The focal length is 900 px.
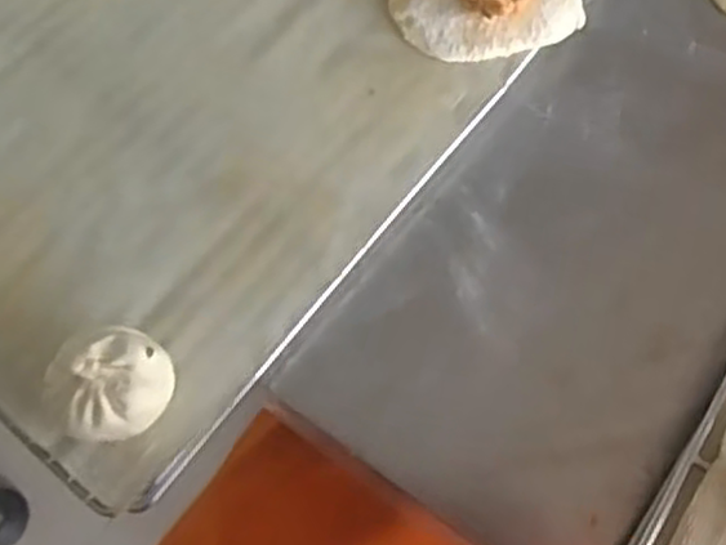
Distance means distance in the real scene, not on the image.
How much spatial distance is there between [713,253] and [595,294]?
72mm

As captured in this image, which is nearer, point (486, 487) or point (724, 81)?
point (486, 487)

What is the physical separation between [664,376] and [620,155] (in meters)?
0.132

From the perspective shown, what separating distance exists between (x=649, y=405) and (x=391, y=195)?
177 mm

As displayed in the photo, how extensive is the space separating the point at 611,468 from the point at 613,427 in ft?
0.067

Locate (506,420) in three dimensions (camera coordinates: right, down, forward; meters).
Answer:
(0.075, 0.076, 0.473)

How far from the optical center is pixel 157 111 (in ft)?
1.696

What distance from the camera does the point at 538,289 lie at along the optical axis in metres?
0.491

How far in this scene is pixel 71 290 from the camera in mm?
496

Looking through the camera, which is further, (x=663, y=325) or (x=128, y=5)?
(x=128, y=5)

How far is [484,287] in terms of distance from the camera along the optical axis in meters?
0.491

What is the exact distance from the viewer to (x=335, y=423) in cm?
47.6

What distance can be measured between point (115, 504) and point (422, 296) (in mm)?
179

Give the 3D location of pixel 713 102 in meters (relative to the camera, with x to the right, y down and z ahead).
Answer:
(0.213, -0.103, 0.520)

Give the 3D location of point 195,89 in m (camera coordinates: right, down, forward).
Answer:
(-0.094, -0.106, 0.519)

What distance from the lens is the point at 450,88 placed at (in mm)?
510

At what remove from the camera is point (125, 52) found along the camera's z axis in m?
0.530

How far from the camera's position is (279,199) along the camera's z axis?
19.71 inches

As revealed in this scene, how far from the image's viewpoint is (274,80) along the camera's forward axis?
1.705 feet

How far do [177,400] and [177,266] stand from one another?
2.75 inches

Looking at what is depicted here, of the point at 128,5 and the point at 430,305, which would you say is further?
the point at 128,5
